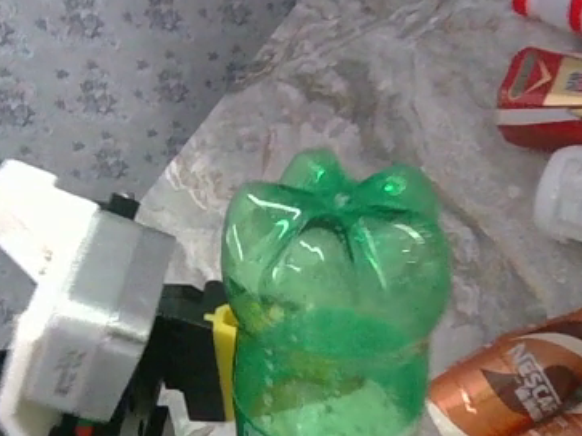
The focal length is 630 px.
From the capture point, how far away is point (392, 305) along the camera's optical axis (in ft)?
0.498

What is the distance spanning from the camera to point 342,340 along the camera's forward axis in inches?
6.00

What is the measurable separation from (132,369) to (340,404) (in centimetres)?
5.5

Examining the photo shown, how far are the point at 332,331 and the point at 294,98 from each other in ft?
1.748

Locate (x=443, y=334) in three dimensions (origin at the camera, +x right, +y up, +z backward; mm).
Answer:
(117, -90, -475)

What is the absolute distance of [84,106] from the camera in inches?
27.29

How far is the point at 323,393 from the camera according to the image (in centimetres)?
16.6

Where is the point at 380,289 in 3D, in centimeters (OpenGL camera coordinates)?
(2.2, -1.7, -15.0)

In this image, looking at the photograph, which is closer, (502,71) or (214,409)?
(214,409)

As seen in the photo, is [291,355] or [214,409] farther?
[214,409]

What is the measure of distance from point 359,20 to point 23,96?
353 mm

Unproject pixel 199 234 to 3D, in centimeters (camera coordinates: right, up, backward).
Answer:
(-9.6, -1.8, -66.6)

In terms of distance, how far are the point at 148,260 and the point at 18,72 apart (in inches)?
21.52

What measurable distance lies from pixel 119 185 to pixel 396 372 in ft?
2.145

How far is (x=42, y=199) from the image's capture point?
17.7 cm

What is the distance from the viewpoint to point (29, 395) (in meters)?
0.165

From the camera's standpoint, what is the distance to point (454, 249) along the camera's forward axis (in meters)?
0.496

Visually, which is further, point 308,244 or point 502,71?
point 502,71

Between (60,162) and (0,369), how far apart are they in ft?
1.745

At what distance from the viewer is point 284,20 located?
2.547 ft

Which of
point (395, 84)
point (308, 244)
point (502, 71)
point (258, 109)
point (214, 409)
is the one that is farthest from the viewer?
point (258, 109)

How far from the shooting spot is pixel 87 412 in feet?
0.554

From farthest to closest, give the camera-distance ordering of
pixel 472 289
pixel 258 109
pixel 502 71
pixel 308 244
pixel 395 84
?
pixel 258 109 → pixel 395 84 → pixel 502 71 → pixel 472 289 → pixel 308 244
